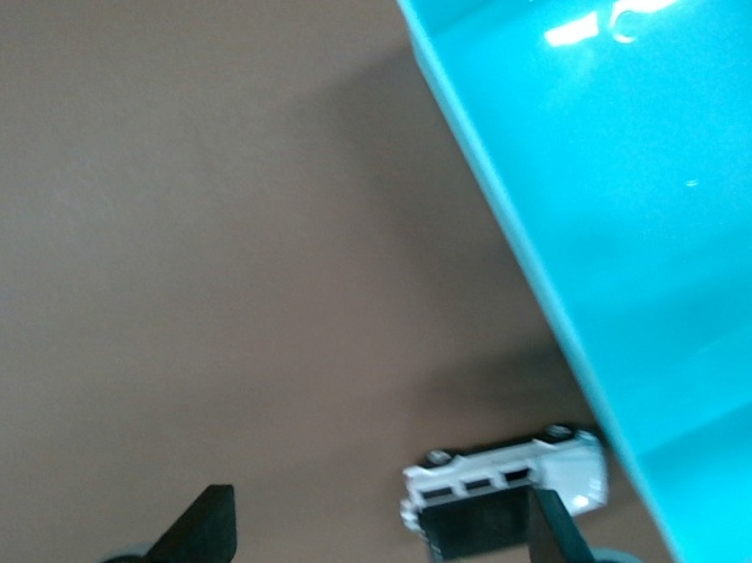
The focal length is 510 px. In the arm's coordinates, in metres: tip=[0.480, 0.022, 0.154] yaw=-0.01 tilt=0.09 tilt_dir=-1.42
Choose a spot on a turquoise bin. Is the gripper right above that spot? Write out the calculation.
Turquoise bin: at (647, 140)
Going straight down, the gripper lands at: (396, 357)
Offset right in the image ≈ 0.150 m
Offset up in the image ≈ 0.133 m
Image right, in the arm's axes = (cos(yaw), sin(yaw)) = (cos(-0.01), sin(-0.01)) = (1.000, -0.010)
Image up, in the arm's axes = (-sin(yaw), cos(yaw)) = (0.010, 1.000)
Move = offset right × image right + offset up × image up = 0.150 × (1.000, -0.010) + 0.133 × (0.010, 1.000) = (0.151, 0.132) m
Target = tip + move = (0.480, 0.022) + (0.151, 0.132) = (0.631, 0.154) m
Distance to move = √(0.151² + 0.132²) = 0.201 m
Lined up (within 0.02 m)? 0.201 ≥ 0.02, so no
